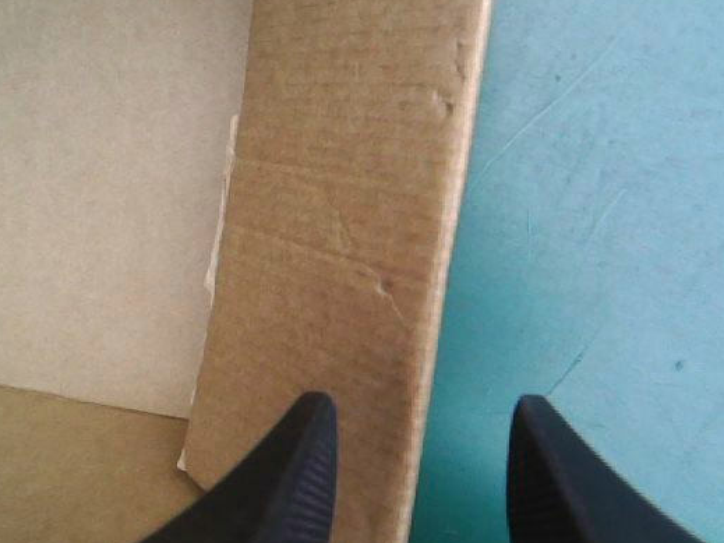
Distance of the teal-green cover seen at (667, 211) from the lens (cm)? Digits only.
=> 25.7
The gripper must shift which way to line up with the teal-green cover seen at (667, 211), left or right?
=> right
